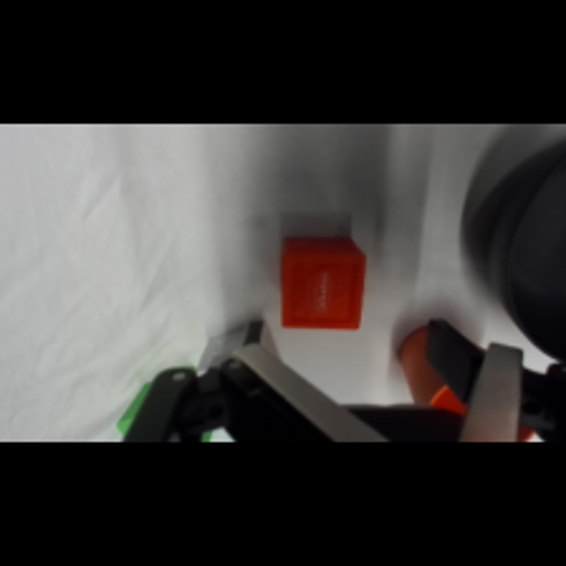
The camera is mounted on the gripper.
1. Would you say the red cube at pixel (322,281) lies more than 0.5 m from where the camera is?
no
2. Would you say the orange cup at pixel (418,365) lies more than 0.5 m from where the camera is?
no
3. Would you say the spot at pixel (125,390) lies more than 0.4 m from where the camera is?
no
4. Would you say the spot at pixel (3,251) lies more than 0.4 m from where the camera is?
no
